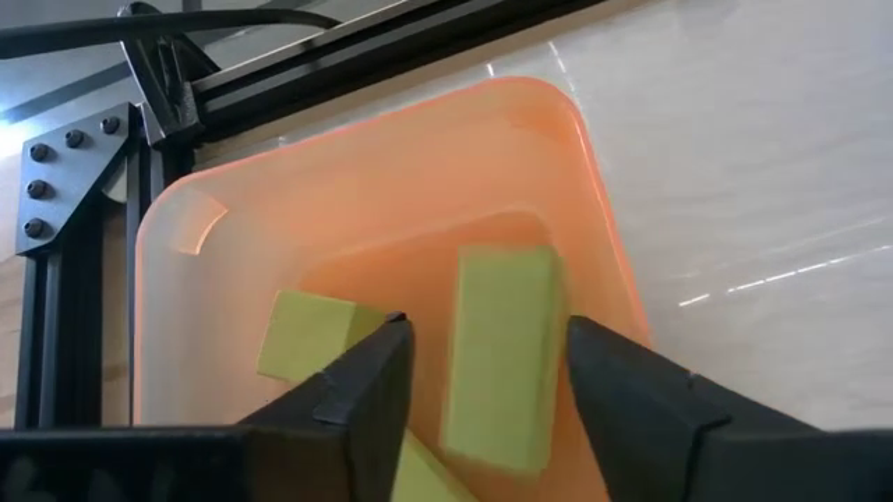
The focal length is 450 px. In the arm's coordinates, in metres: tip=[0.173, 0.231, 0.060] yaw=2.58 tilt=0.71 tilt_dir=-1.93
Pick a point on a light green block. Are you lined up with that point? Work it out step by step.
Light green block: pixel (501, 354)
Where the gripper would land if lowered straight down: (496, 341)
Offset right in the image ≈ 0.001 m
Offset up in the image ≈ -0.003 m
Image right, in the arm's axes = (cos(yaw), sin(yaw)) = (cos(2.58), sin(2.58)) = (-0.846, 0.533)
Image up, in the arm's axes = (-sin(yaw), cos(yaw)) = (-0.533, -0.846)
Move = offset right × image right + offset up × image up = 0.001 × (-0.846, 0.533) + (-0.003) × (-0.533, -0.846) = (0.001, 0.003) m
Target = tip + move = (0.173, 0.231) + (0.001, 0.003) = (0.174, 0.234) m
Distance to move = √(0.001² + 0.003²) = 0.003 m
Lined up (within 0.02 m)? 0.003 < 0.02, so yes
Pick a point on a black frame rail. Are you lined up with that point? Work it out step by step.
Black frame rail: pixel (84, 168)
Where the gripper would land if lowered straight down: (496, 341)
Offset right in the image ≈ -0.194 m
Offset up in the image ≈ 0.093 m
Image right, in the arm's axes = (cos(yaw), sin(yaw)) = (cos(2.58), sin(2.58)) = (-0.846, 0.533)
Image up, in the arm's axes = (-sin(yaw), cos(yaw)) = (-0.533, -0.846)
Move = offset right × image right + offset up × image up = -0.194 × (-0.846, 0.533) + 0.093 × (-0.533, -0.846) = (0.115, -0.182) m
Target = tip + move = (0.173, 0.231) + (0.115, -0.182) = (0.288, 0.049) m
Distance to move = √(0.115² + (-0.182)²) = 0.215 m
Lined up (within 0.02 m)? 0.215 ≥ 0.02, so no
